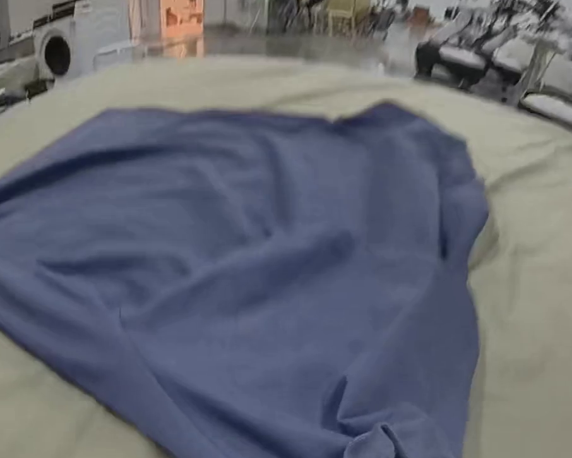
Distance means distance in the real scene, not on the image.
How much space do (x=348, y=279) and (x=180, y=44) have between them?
664.7cm

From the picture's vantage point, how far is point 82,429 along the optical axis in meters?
0.157

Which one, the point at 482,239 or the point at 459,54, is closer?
the point at 482,239

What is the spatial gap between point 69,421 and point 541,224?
1.433ft

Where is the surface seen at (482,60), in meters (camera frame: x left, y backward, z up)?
(-1.911, -3.220, 1.905)

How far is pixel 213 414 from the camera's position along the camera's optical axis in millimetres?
144

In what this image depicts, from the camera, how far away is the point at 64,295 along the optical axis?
0.207 metres

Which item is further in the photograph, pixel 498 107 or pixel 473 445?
pixel 498 107

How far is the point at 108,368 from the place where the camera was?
0.164m

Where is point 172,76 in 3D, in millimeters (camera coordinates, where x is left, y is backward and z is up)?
(289, -849, 386)

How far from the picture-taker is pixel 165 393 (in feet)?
0.501

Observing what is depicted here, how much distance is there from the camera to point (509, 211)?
1.090 feet

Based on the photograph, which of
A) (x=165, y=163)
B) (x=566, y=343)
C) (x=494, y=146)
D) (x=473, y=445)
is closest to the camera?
(x=473, y=445)

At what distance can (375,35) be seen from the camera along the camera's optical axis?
700.8cm

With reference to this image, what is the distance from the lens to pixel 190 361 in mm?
166

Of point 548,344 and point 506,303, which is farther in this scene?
point 506,303

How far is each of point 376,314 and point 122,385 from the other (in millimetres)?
138

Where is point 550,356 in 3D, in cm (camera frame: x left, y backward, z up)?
(-17.4, -18.2, -7.7)

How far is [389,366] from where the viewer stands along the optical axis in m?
0.153

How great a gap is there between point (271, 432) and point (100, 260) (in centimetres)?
19.1

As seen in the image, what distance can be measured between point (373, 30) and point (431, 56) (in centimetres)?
447.1

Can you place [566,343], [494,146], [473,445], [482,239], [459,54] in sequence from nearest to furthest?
[473,445], [566,343], [482,239], [494,146], [459,54]

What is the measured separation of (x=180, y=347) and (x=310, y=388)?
0.233 feet
